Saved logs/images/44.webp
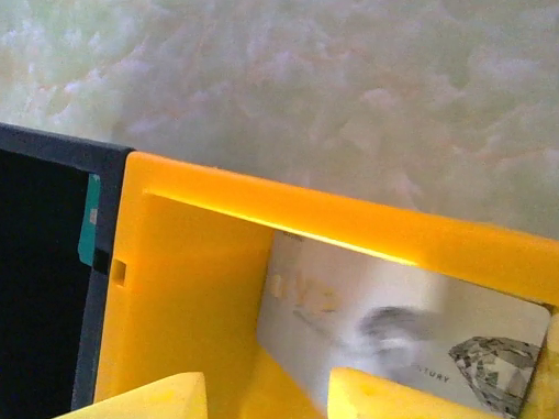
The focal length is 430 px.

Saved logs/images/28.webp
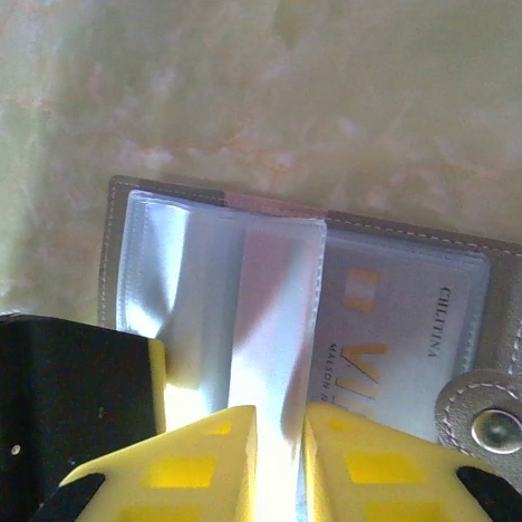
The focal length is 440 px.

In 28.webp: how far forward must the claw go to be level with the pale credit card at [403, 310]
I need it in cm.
2.6 cm
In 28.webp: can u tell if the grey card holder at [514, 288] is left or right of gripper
right
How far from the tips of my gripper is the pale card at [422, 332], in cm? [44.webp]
7.0 cm
